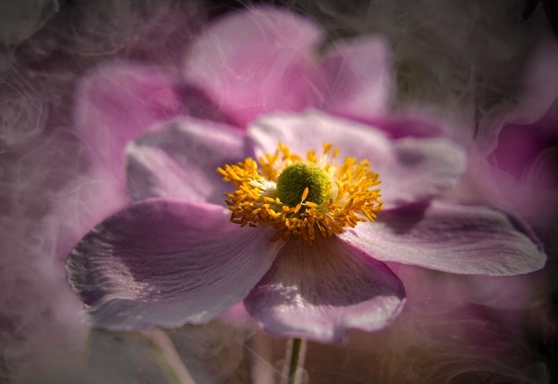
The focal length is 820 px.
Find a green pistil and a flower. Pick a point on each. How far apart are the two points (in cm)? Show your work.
Green pistil: at (301, 182), depth ≈ 10.8 cm
Flower: at (304, 231), depth ≈ 10.2 cm
Gap across the image ≈ 0.6 cm
Depth gap = 10.8 − 10.2 = 0.6 cm
Straight-line distance = √(gap across the image² + depth gap²) = √(0.6² + 0.6²) = 0.8 cm
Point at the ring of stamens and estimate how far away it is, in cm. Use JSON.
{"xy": [301, 212], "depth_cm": 10.6}
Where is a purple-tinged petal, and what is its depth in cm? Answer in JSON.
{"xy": [167, 264], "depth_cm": 10.1}
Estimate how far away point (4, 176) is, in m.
0.104
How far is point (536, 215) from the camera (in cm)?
11.0
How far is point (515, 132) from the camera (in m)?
0.114
